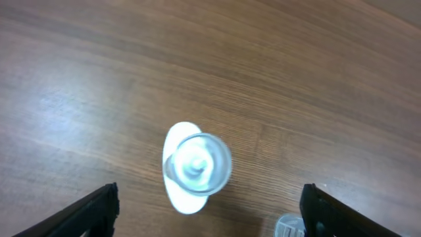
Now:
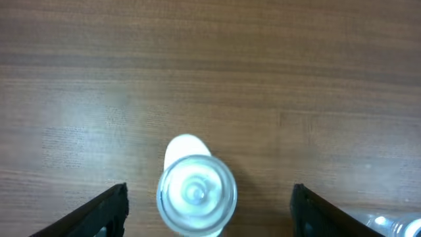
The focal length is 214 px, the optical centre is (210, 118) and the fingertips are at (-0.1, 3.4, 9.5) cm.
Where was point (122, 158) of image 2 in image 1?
[113, 134]
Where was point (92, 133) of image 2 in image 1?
[89, 105]
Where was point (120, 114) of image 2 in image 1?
[120, 94]
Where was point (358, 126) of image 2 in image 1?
[323, 150]
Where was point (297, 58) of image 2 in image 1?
[286, 81]
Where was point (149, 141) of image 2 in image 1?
[142, 125]
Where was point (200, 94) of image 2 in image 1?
[196, 93]
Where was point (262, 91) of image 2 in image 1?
[251, 103]
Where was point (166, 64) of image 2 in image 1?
[171, 59]
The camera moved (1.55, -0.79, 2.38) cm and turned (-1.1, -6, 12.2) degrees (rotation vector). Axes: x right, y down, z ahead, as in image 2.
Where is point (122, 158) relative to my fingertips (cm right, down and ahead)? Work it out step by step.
Same point in image 1: (113, 134)
Lens distortion: small
Corrected for the turn = (113, 134) rotated by (1.1, 6, -12.2) degrees = (144, 146)
Parallax in x = 144 - 122 = 22 px
Pixels from centre = 144 - 210 = -66 px
Depth = (focal length · move right - pixels from centre · move ahead) / parallax = (214 · 1.55 - (-66) · 2.38) / 22 = (331.7 - (-157.08)) / 22 = 488.78 / 22 = 22.2 cm
Right of the camera ≈ -9.3 cm
Down from the camera ≈ 4.1 cm
Offset = (right, down, depth) - fingertips = (-9.3, 4.1, 22.2) - (-0.1, 3.4, 9.5) = (-9.2, 0.7, 12.7) cm
Is that point where the fingertips would close? no
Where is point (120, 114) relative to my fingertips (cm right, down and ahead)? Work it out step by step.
Same point in image 1: (120, 94)
Lens distortion: small
Corrected for the turn = (120, 94) rotated by (1.1, 6, -12.2) degrees = (142, 107)
Parallax in x = 142 - 120 = 22 px
Pixels from centre = 142 - 210 = -68 px
Depth = (focal length · move right - pixels from centre · move ahead) / parallax = (214 · 1.55 - (-68) · 2.38) / 22 = (331.7 - (-161.84)) / 22 = 493.54 / 22 = 22.4 cm
Right of the camera ≈ -9.6 cm
Down from the camera ≈ -0.5 cm
Offset = (right, down, depth) - fingertips = (-9.6, -0.5, 22.4) - (-0.1, 3.4, 9.5) = (-9.5, -3.9, 12.9) cm
Is that point where the fingertips would close? no
